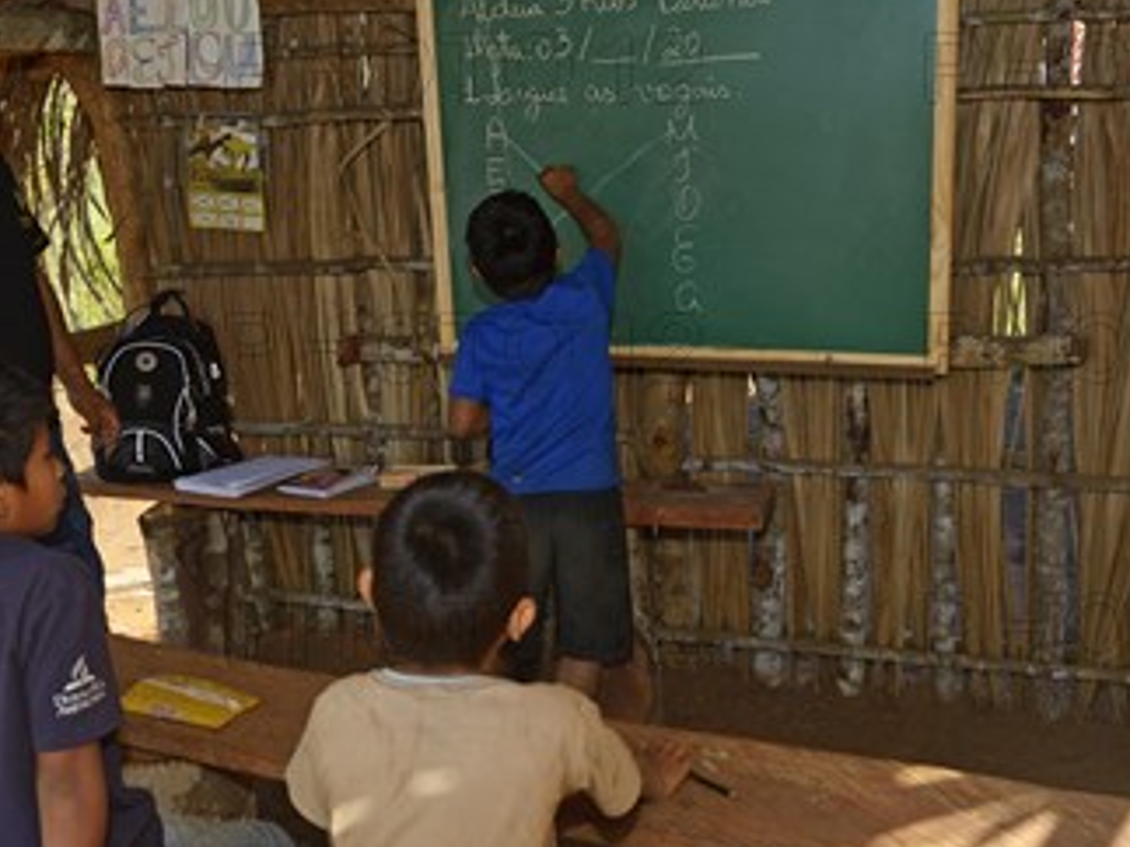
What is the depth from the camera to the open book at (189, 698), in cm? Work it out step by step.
Edge pixels: (128, 688), (248, 712)
Physical span parallel to the image plane ≈ 26.7 cm
Span in pixels = √((248 − 128)² + (712 − 688)²) = 122 px
Focal length ≈ 1440 px
Distance = focal length × physical span ÷ span in pixels = 1440 × 26.7 ÷ 122 = 315.1 cm
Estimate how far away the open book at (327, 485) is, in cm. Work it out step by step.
Edge pixels: (278, 493), (378, 468)
Physical span parallel to the image plane ≈ 33.9 cm
Span in pixels = √((378 − 278)² + (493 − 468)²) = 103 px
Distance = focal length × physical span ÷ span in pixels = 1440 × 33.9 ÷ 103 = 473.9 cm
